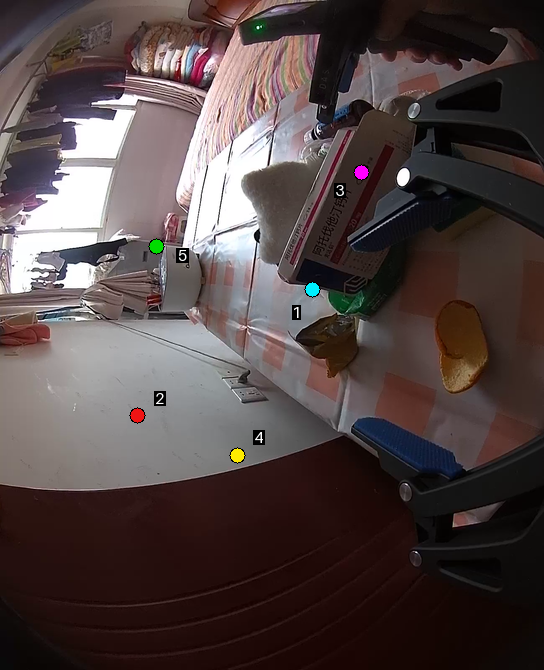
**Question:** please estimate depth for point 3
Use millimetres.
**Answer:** 148mm or so.

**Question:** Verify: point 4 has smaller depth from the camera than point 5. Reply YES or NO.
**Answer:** YES.

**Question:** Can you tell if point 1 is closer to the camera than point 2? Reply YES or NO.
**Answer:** YES.

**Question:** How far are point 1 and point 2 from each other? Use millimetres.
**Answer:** It's about 551mm.

